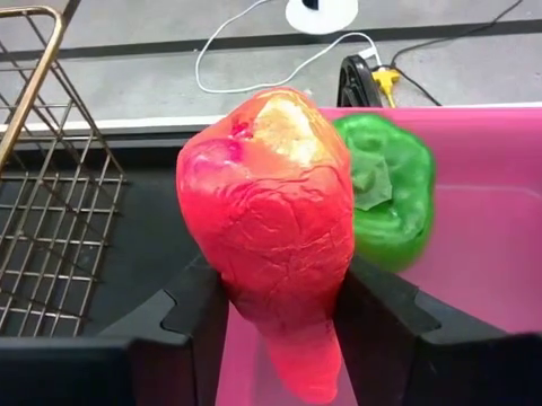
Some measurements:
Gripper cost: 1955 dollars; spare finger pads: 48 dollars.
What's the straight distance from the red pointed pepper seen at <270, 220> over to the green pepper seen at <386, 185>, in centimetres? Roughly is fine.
11

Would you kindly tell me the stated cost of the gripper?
1955 dollars

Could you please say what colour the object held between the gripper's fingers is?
Bright red

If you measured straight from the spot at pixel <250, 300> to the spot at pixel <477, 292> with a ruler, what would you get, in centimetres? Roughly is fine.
17

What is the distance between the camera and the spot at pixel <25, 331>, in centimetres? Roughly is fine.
23

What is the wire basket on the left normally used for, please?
Holding or carrying items

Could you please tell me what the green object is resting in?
It is resting in a pink plastic bin.

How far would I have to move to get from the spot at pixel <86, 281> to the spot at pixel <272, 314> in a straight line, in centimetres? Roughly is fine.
20

